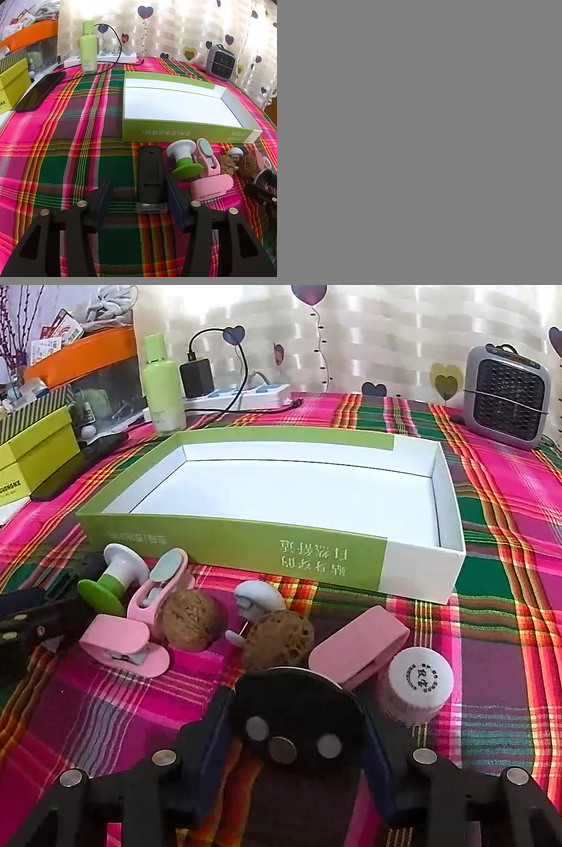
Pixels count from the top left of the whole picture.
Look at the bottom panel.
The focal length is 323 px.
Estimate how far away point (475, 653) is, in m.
0.134
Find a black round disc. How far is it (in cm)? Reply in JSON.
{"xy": [292, 712], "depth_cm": 10.1}
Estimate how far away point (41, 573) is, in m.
0.205
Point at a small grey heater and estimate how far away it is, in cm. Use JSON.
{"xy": [505, 402], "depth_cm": 26.9}
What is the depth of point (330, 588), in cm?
16.6
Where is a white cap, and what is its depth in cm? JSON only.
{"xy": [415, 679], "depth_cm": 11.1}
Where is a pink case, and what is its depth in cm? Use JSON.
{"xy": [360, 647], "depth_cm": 11.8}
